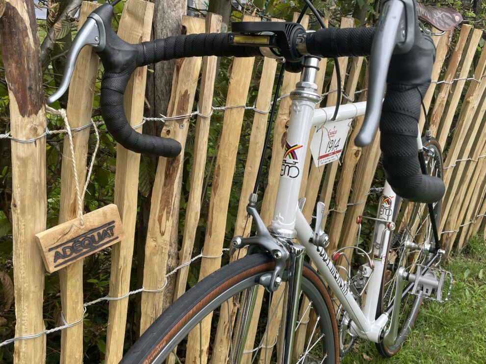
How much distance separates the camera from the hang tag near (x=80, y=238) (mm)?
Maybe 903 millimeters.
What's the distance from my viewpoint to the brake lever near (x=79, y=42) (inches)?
That's 32.3 inches.
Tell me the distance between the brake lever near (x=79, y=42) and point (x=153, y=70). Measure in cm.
My estimate is 21.9 centimeters.
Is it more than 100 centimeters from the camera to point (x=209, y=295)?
no
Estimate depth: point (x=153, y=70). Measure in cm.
Somewhere near 103.0 centimeters.
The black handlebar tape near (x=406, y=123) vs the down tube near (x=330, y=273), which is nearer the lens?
The black handlebar tape is in front.
